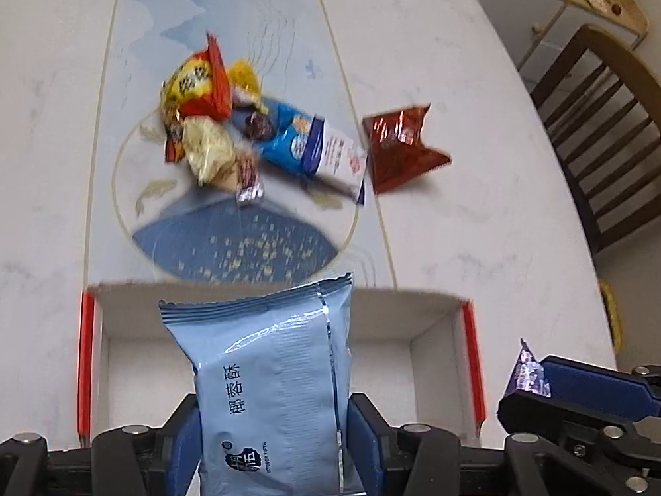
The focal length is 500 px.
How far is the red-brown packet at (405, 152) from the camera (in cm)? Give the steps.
True size ≈ 7.9 cm
Opposite edges: (391, 110), (414, 180)
Size in the image = √((414 − 391)² + (180 − 110)²) = 74 px
Distance = focal length × true size / size in the image = 500 × 7.9 / 74 = 53.4 cm
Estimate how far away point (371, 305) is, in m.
0.37
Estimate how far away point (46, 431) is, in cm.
36.5
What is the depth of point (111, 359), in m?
0.40
